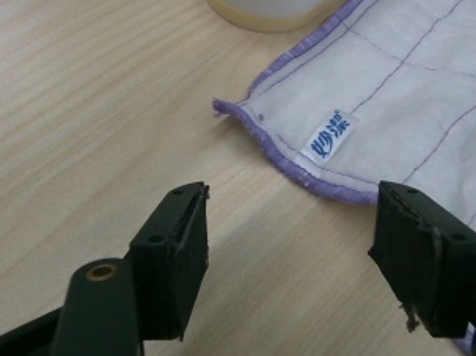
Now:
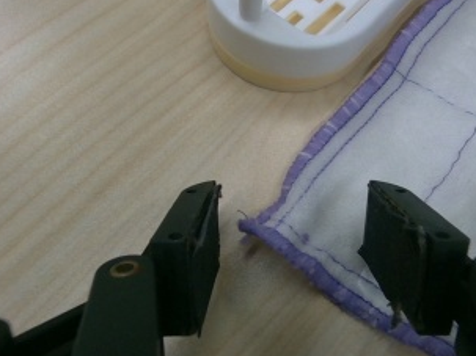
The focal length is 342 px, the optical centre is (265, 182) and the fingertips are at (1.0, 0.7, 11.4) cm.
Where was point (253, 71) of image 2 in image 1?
[234, 11]
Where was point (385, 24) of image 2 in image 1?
out of view
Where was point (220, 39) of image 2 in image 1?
out of view
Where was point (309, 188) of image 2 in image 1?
[267, 90]
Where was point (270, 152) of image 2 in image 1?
[242, 72]
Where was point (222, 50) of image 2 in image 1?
out of view
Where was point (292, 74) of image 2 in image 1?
[264, 14]
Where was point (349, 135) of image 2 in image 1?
[302, 62]
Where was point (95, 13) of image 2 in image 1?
out of view
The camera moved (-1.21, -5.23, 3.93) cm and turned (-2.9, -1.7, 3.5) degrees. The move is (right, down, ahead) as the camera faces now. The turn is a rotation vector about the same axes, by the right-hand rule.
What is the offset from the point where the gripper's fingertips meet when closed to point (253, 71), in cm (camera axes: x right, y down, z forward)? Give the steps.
Same point in image 1: (234, 11)
Lens distortion: small
Corrected for the turn = (234, 11) rotated by (2.9, 1.7, -3.5) degrees = (232, -9)
Disparity in y = -9 - 71 = -80 px
Pixels from centre = -9 - 182 = -191 px
Depth = (focal length * move down - pixels from centre * move ahead) / disparity = (342 * (-5.23) - (-191) * 3.93) / (-80) = (-1788.66 - (-750.63)) / (-80) = -1038.03 / (-80) = 13.0 cm
Right of the camera = (x - centre x) * depth / focal length = (253 - 265) * 13.0 / 342 = -0.5 cm
Down from the camera = (y - centre y) * depth / focal length = (71 - 182) * 13.0 / 342 = -4.2 cm
Offset = (right, down, depth) - fingertips = (-0.5, -4.2, 13.0) - (1.0, 0.7, 11.4) = (-1.5, -4.9, 1.6) cm
Would the fingertips close on that exact spot? no
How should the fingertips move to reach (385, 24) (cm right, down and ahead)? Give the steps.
Same point in image 1: out of view, so can't triangulate
Estimated depth: about 13.0 cm
Right of the camera = (x - centre x) * depth / focal length = (385 - 265) * 13.0 / 342 = 4.6 cm
Down from the camera = (y - centre y) * depth / focal length = (24 - 182) * 13.0 / 342 = -6.0 cm
Offset = (right, down, depth) - fingertips = (4.6, -6.0, 13.0) - (1.0, 0.7, 11.4) = (3.6, -6.7, 1.6) cm
Would the fingertips close on that exact spot? no
